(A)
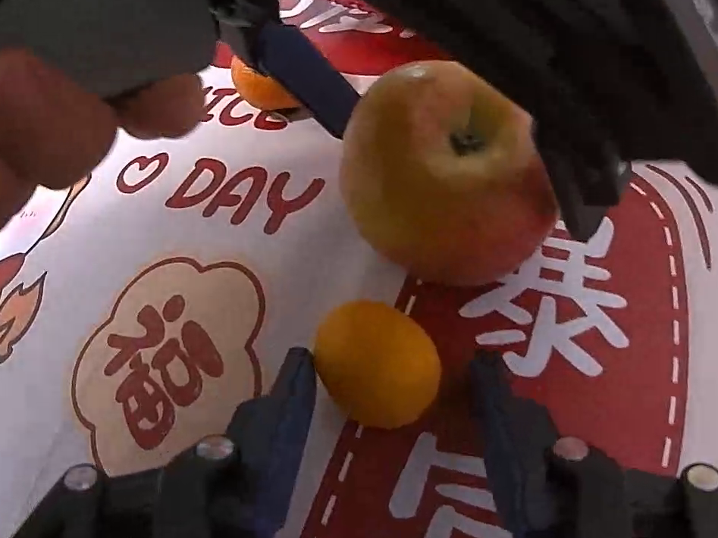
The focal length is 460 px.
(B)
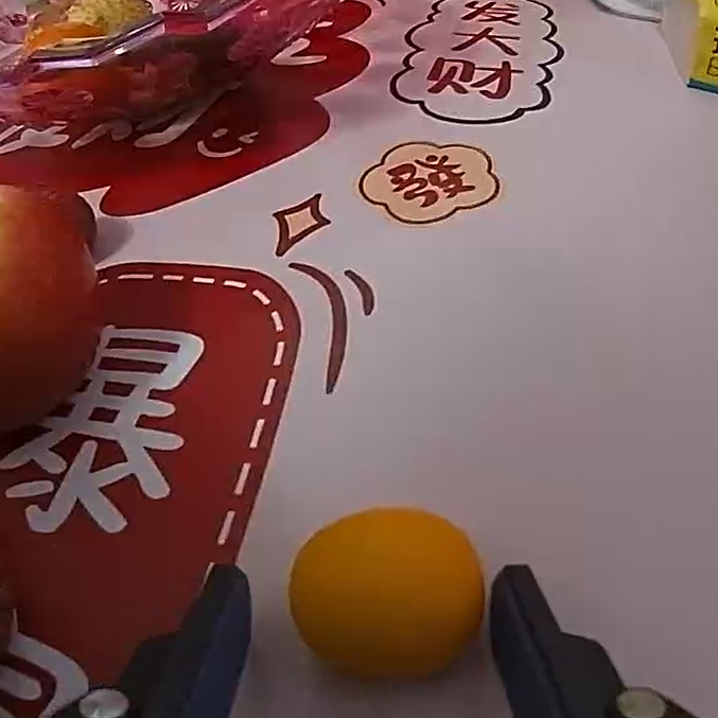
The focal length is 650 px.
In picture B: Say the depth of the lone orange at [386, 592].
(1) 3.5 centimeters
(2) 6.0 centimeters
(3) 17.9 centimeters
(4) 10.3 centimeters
(4) 10.3 centimeters
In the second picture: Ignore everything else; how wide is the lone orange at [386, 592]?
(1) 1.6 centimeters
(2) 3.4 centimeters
(2) 3.4 centimeters
